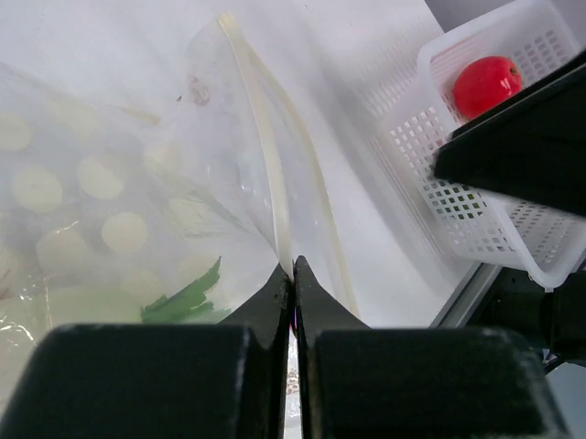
How far from the camera would you say the surface at (298, 273) is (m)? Answer: 0.12 m.
How far does the surface at (525, 362) lie from the point of view of this shot (m)? Answer: 0.03 m.
Work out how far the surface at (98, 182) is from the camera's viewpoint. Give it in m. Answer: 0.27 m.
From where this photo was taken, how far away is the surface at (96, 262) (m)? Answer: 0.26 m.
Tell me if the surface at (244, 27) is beyond 0.2 m from the camera. Answer: Yep.
camera to the surface at (18, 135) distance pls
Give it in m. Answer: 0.25 m.
From where this photo was taken, how far away is the surface at (89, 417) (m)? Answer: 0.03 m.
